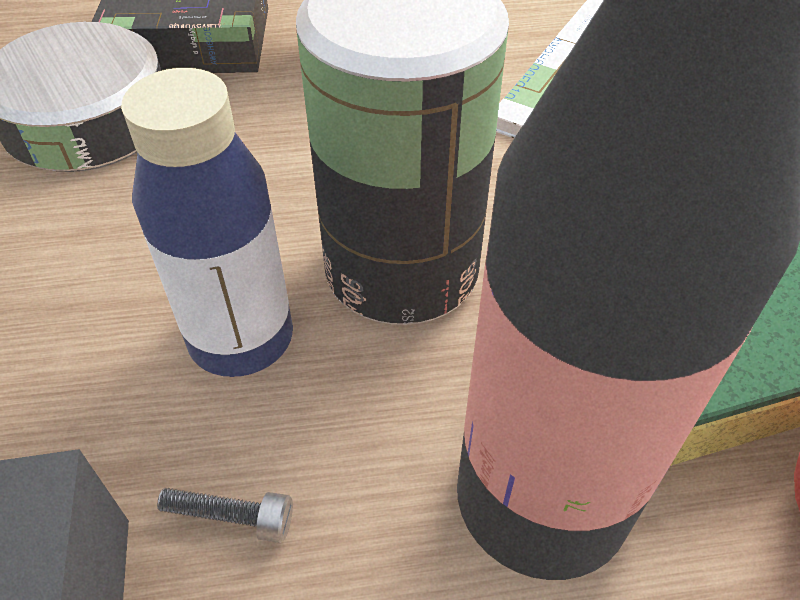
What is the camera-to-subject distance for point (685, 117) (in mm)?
115

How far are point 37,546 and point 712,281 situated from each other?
0.577ft

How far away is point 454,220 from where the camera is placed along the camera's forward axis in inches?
10.29

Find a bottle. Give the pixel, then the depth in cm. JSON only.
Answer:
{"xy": [207, 222], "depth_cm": 22.7}

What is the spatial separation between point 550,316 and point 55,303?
0.239 m

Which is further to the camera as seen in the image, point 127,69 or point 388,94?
point 127,69

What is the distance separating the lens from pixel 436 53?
0.694 feet

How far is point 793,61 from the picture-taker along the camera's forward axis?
113 mm

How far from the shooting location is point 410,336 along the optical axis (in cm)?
30.0

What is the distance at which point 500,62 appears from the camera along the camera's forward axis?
229 millimetres

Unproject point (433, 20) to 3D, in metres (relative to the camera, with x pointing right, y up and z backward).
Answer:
(0.010, 0.084, -0.223)

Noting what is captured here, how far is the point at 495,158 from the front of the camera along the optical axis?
37.0 cm

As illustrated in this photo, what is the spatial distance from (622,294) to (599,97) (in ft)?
0.113

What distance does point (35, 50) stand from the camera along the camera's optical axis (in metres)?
0.369

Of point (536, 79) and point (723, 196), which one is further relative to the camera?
point (536, 79)

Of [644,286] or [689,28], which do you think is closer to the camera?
[689,28]

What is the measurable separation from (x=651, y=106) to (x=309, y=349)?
7.92 inches

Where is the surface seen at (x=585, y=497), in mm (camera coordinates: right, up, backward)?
(47, -51, -191)
